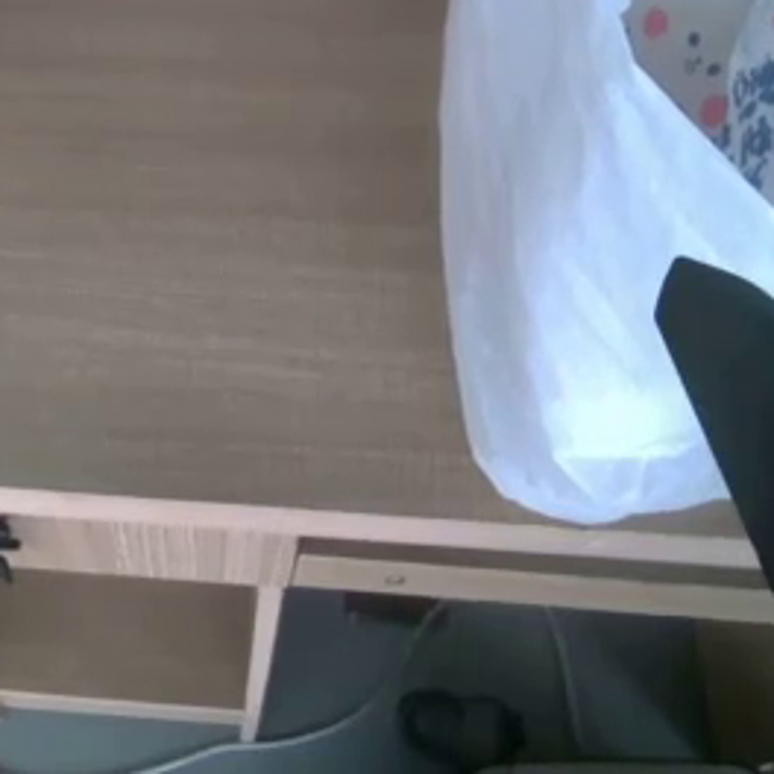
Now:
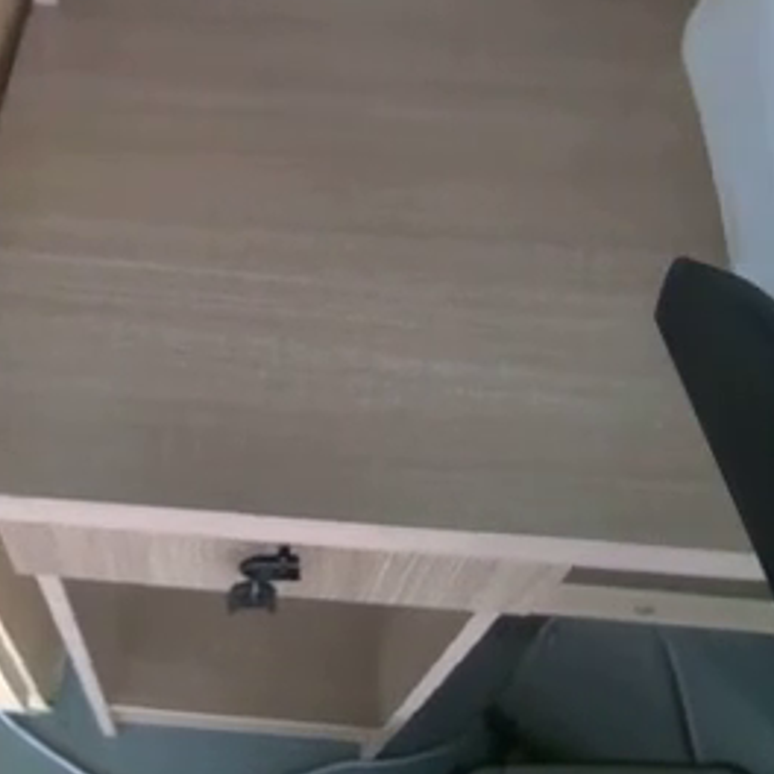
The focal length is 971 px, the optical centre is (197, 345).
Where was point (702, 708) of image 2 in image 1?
[586, 689]
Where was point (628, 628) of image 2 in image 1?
[517, 611]
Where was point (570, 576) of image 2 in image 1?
[302, 546]
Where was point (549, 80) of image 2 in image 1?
[318, 58]
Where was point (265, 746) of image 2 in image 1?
[147, 729]
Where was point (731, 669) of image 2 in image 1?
[617, 651]
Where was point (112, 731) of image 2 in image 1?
out of view
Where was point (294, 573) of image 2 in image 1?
[15, 542]
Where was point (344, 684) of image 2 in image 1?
[215, 667]
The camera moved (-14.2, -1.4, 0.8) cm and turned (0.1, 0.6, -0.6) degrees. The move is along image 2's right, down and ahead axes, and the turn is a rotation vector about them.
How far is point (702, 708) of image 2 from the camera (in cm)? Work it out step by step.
Same point in image 1: (586, 689)
Lens distortion: small
Corrected for the turn = (586, 689) rotated by (-0.1, -0.6, 0.6) degrees = (571, 693)
Parallax in x = 571 - 702 = -131 px
Pixels from centre = 571 - 197 = 374 px
Depth = (focal length × move right - pixels from centre × move ahead) / parallax = (971 × (-14.2) - 374 × 0.8) / (-131) = (-13788.2 - 299.2) / (-131) = -14087.4 / (-131) = 107.5 cm
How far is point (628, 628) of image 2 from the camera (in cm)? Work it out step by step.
Same point in image 1: (517, 611)
Lens distortion: small
Corrected for the turn = (517, 611) rotated by (-0.1, -0.6, 0.6) degrees = (503, 615)
Parallax in x = 503 - 628 = -125 px
Pixels from centre = 503 - 197 = 306 px
Depth = (focal length × move right - pixels from centre × move ahead) / parallax = (971 × (-14.2) - 306 × 0.8) / (-125) = (-13788.2 - 244.8) / (-125) = -14033 / (-125) = 112.3 cm
